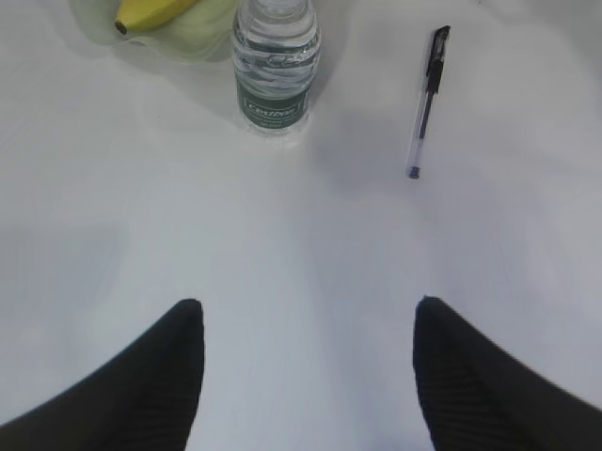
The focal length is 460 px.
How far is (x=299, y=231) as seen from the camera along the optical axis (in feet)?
1.25

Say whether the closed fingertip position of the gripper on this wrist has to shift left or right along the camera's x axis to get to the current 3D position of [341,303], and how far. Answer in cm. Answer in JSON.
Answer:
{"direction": "right", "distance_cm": 3.0}

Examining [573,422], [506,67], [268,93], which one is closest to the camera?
[573,422]

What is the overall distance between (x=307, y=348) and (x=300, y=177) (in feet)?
0.46

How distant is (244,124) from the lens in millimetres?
398

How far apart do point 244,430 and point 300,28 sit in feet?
0.93

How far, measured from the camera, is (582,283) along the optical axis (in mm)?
391

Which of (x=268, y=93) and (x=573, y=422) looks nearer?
(x=573, y=422)

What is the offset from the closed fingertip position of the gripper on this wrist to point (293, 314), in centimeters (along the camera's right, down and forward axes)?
(-0.8, 5.0, 24.5)

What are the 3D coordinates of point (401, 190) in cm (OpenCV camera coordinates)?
(8.5, -1.7, 39.6)

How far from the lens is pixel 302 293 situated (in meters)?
0.37

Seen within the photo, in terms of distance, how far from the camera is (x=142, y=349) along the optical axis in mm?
92

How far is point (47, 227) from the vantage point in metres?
0.36

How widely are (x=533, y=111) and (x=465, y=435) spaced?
15.84 inches

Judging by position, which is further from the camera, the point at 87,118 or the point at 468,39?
the point at 468,39

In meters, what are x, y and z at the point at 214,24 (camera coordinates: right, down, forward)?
(-0.077, -0.165, 0.414)

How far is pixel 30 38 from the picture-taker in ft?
1.31

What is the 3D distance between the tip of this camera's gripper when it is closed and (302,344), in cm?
25.2

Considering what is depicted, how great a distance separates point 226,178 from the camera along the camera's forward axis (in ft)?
1.26

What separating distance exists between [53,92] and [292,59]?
22.5 centimetres

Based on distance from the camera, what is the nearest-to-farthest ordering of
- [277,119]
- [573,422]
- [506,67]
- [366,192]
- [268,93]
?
[573,422] < [268,93] < [277,119] < [366,192] < [506,67]

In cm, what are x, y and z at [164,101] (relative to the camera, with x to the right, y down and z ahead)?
(-11.7, -9.3, 39.6)

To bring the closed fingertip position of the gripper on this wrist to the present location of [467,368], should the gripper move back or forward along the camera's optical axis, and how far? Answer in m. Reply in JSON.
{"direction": "back", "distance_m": 0.034}

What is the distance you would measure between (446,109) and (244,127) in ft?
0.59

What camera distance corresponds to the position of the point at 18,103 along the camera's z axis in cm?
38.5

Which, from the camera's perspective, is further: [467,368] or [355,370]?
[355,370]

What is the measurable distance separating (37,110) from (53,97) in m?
0.02
